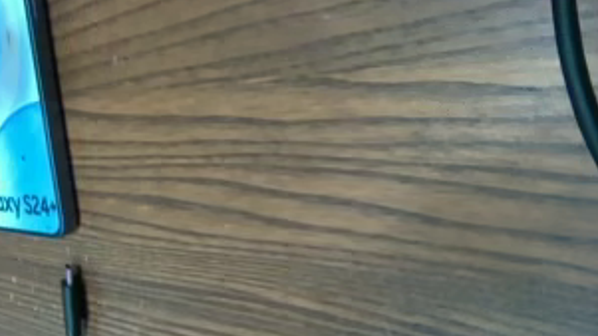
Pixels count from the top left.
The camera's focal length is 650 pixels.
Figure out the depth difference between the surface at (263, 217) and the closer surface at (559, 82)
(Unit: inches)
2.3 inches.
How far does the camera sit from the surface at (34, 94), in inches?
10.2 inches.
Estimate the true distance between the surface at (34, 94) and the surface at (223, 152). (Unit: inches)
3.7 inches.
